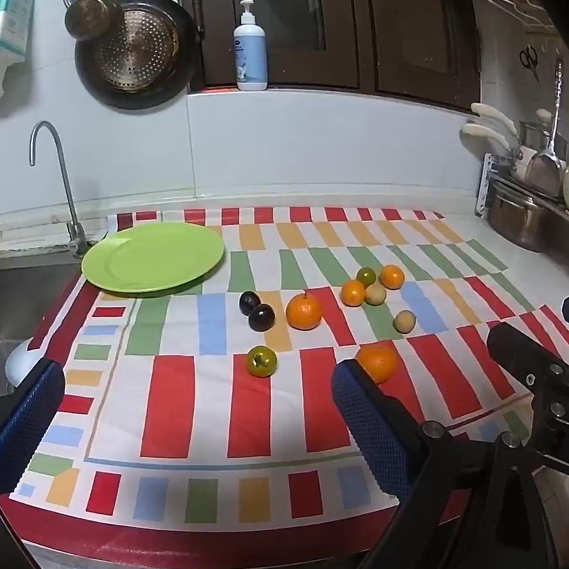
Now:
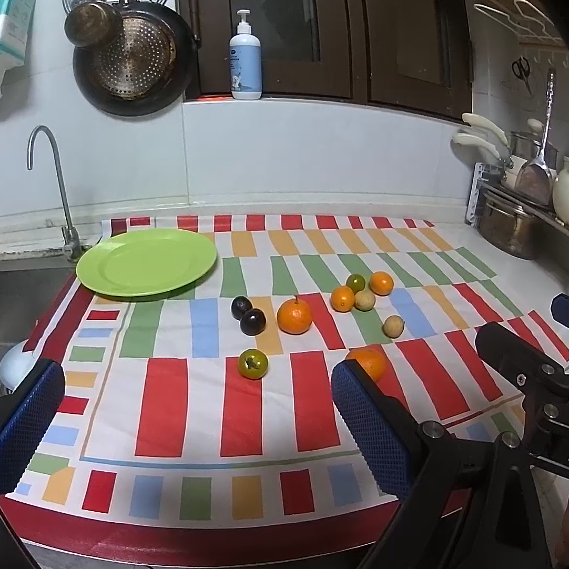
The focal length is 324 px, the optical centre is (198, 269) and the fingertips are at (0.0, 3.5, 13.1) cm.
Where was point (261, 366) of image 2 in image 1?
[269, 364]
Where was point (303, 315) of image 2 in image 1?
[313, 310]
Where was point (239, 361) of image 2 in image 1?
[247, 358]
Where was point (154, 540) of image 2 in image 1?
[158, 543]
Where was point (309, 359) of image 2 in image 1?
[319, 356]
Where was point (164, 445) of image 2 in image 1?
[170, 445]
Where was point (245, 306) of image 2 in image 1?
[253, 301]
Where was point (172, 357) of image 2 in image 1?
[178, 355]
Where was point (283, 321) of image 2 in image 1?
[292, 316]
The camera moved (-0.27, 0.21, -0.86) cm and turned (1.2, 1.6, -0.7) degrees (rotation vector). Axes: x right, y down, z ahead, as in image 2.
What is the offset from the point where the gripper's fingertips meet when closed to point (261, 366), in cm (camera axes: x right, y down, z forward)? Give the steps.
In image 1: (269, 364)
Lens distortion: small
With the camera's turn undone = (269, 364) rotated by (-1.2, -1.6, 0.7) degrees = (259, 372)
Parallax in y = 372 − 366 = 6 px, too small to triangulate
Estimated depth ≈ 28.9 cm
Right of the camera ≈ 5.9 cm
Down from the camera ≈ 9.1 cm
Offset = (right, down, depth) − fingertips = (5.9, 9.1, 28.9) − (0.0, 3.5, 13.1) = (5.9, 5.6, 15.8) cm
If I closed now, would that point be between the fingertips? no
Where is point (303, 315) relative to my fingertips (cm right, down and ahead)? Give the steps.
In image 1: (313, 310)
Lens distortion: small
With the camera's turn undone = (313, 310) rotated by (-1.2, -1.6, 0.7) degrees = (303, 318)
Parallax in y = 318 − 315 = 3 px, too small to triangulate
Estimated depth ≈ 33.8 cm
Right of the camera ≈ 11.5 cm
Down from the camera ≈ 5.0 cm
Offset = (right, down, depth) − fingertips = (11.5, 5.0, 33.8) − (0.0, 3.5, 13.1) = (11.5, 1.5, 20.7) cm
If I closed now, would that point be between the fingertips? no
